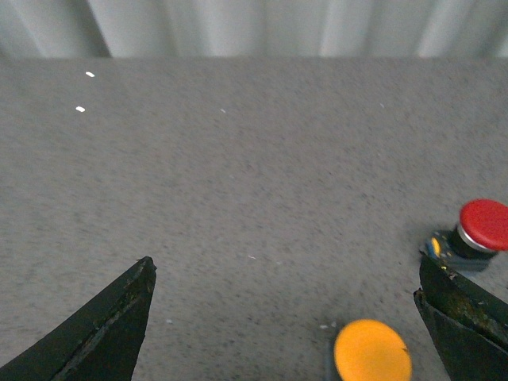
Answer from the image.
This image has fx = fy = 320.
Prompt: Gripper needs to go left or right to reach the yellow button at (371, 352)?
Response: right

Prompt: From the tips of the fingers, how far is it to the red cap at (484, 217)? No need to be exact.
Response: 7 inches

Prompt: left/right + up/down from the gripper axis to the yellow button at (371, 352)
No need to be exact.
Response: 2 inches to the right, then 3 inches down

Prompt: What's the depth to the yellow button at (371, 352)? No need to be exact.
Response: 6 inches

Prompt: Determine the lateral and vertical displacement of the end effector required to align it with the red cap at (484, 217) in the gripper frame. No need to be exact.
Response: 6 inches to the right, then 2 inches down

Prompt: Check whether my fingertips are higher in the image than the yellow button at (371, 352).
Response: yes

